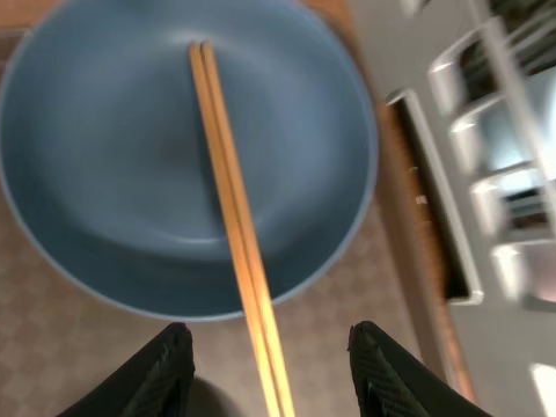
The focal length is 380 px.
1. Which one is closer to the lens, the spot at pixel (74, 23) or the spot at pixel (143, 109), in this image?
the spot at pixel (74, 23)
2. Judging from the image, how far is the wooden chopsticks at (231, 198) from the large blue plate at (103, 174) (centimetres)? Roughly is fine.
about 9 cm
3. How far back from the lens is the grey rack wall at (497, 209) (centimetres)? Roughly is fine.
about 23 cm
4. What's the depth of the large blue plate at (103, 174) in this frame (centimetres)? Roughly is fine.
about 23 cm
5. I'd like the distance from the camera to the wooden chopsticks at (231, 198). Report lengths in centimetres. Roughly is fine.
about 21 cm
6. depth of the spot at pixel (175, 253)
Report lengths in centimetres. Roughly is fine.
about 23 cm
7. What's the distance from my viewpoint to the spot at pixel (510, 58) (centimetres)? Roughly is fine.
about 20 cm
